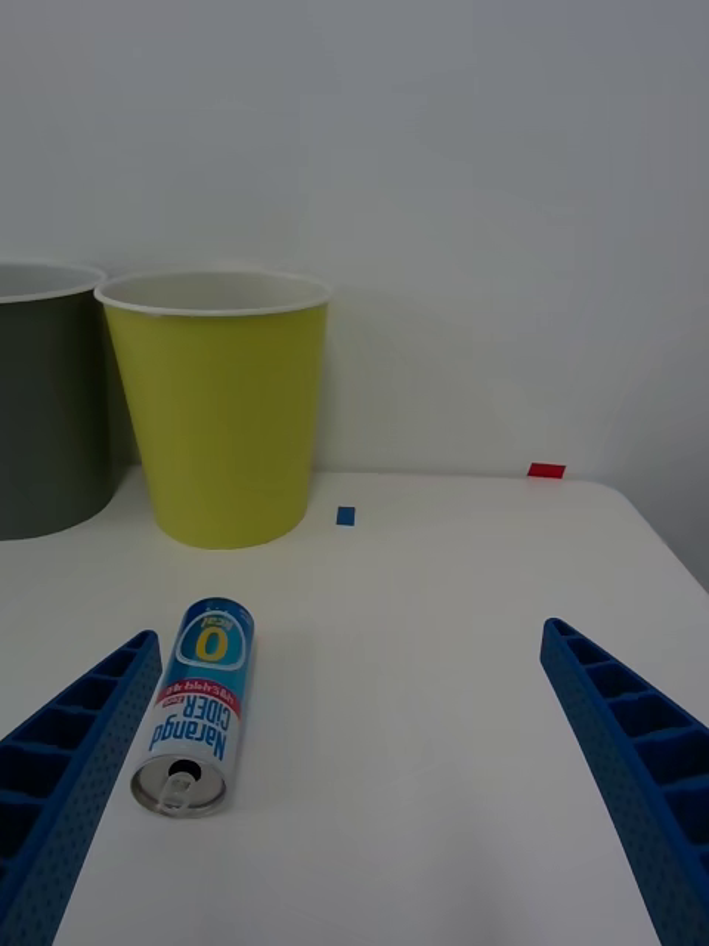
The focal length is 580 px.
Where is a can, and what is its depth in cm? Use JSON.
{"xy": [192, 733], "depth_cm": 31.3}
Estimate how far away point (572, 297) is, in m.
0.619
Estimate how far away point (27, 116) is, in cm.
52.9
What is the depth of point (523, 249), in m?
0.595
